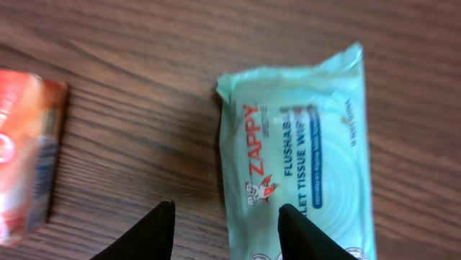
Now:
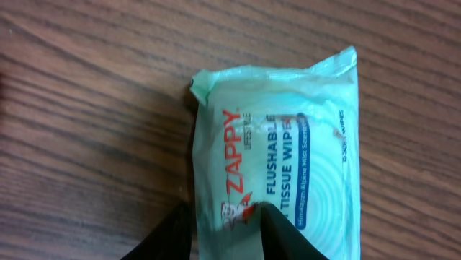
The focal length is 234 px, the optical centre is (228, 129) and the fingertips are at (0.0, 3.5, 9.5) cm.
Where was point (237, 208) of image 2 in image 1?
[259, 188]
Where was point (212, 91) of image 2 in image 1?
[234, 90]
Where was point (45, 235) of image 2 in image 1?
[105, 212]
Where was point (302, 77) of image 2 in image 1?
[311, 74]
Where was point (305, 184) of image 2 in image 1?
[319, 166]
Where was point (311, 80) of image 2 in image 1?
[320, 76]
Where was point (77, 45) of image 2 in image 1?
[124, 60]
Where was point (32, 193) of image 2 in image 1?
[94, 178]
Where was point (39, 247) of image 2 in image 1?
[102, 222]
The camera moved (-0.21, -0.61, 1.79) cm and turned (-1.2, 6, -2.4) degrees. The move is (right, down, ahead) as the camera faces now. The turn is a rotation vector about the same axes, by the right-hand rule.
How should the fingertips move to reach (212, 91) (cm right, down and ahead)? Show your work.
Same point in image 1: (234, 90)
Lens distortion: small
Corrected for the turn = (234, 90) rotated by (1.2, -6, 2.4) degrees = (211, 85)
Parallax in y = 85 - 91 = -6 px, too small to triangulate
Depth: about 9.5 cm
Right of the camera = (x - centre x) * depth / focal length = (212 - 228) * 9.5 / 234 = -0.6 cm
Down from the camera = (y - centre y) * depth / focal length = (91 - 129) * 9.5 / 234 = -1.5 cm
Offset = (right, down, depth) - fingertips = (-0.6, -1.5, 9.5) - (0.0, 3.5, 9.5) = (-0.6, -5.0, 0.0) cm
Would the fingertips close on that exact spot? no
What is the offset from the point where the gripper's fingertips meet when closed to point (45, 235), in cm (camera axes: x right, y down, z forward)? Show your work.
Same point in image 1: (105, 212)
Lens distortion: small
Corrected for the turn = (105, 212) rotated by (1.2, -6, 2.4) degrees = (69, 206)
Parallax in y = 206 - 235 = -29 px
Pixels from centre = 206 - 129 = 77 px
Depth = (focal length * move down - pixels from centre * move ahead) / parallax = (234 * (-0.61) - 77 * 1.79) / (-29) = (-142.74 - 137.83) / (-29) = -280.57 / (-29) = 9.7 cm
Right of the camera = (x - centre x) * depth / focal length = (45 - 228) * 9.7 / 234 = -7.6 cm
Down from the camera = (y - centre y) * depth / focal length = (235 - 129) * 9.7 / 234 = 4.4 cm
Offset = (right, down, depth) - fingertips = (-7.6, 4.4, 9.7) - (0.0, 3.5, 9.5) = (-7.6, 0.9, 0.2) cm
Would the fingertips close on that exact spot? no
